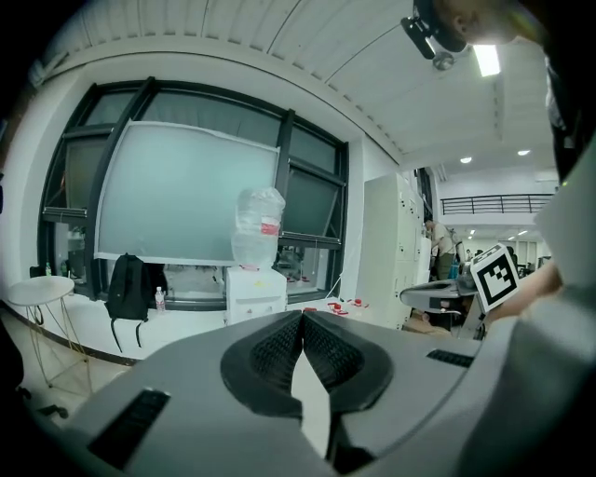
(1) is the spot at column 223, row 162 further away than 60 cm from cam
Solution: Yes.
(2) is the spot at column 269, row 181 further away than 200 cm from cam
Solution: No.
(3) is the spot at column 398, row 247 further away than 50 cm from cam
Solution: Yes.
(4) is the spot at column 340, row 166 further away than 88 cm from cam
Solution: Yes.
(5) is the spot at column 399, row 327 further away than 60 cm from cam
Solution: Yes.
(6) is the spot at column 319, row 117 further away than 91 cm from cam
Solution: Yes.
